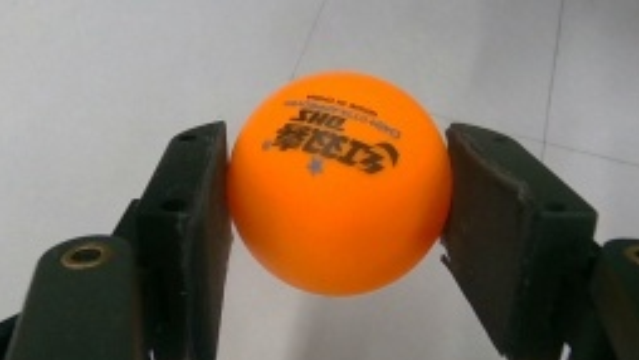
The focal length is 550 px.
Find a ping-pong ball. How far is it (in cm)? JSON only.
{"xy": [340, 162], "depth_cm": 7.6}
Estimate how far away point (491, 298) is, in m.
0.081
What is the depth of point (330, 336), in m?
0.156
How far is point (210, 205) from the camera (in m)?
0.078
